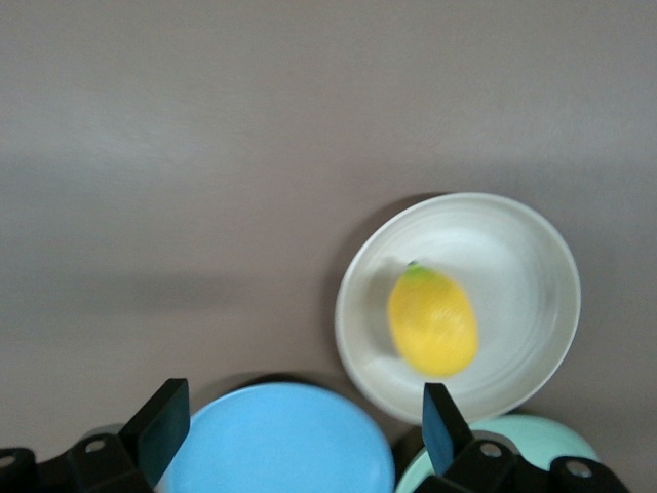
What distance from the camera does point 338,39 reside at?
295 mm

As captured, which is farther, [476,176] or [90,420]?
[90,420]

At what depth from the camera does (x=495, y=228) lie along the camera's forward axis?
319mm

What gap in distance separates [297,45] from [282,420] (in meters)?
0.310

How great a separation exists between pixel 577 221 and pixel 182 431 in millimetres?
336

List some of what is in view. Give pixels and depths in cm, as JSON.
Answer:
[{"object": "lemon", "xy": [433, 320], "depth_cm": 28.1}]

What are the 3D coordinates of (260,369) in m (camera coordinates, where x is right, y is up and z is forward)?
(-0.063, -0.104, 0.350)

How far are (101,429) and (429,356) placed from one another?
0.296 m

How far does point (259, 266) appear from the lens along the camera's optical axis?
0.330 metres

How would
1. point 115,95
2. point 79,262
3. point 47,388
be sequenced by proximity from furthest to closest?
point 47,388 → point 79,262 → point 115,95

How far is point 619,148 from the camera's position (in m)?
0.321

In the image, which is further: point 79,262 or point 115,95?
point 79,262

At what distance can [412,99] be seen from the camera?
0.306 meters

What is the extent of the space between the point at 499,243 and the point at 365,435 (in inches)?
7.88

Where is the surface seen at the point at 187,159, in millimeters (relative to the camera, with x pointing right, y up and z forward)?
(-113, 71, 309)

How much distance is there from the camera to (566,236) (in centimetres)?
33.6

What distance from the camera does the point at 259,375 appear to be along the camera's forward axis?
352 mm

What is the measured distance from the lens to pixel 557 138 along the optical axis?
1.041 feet
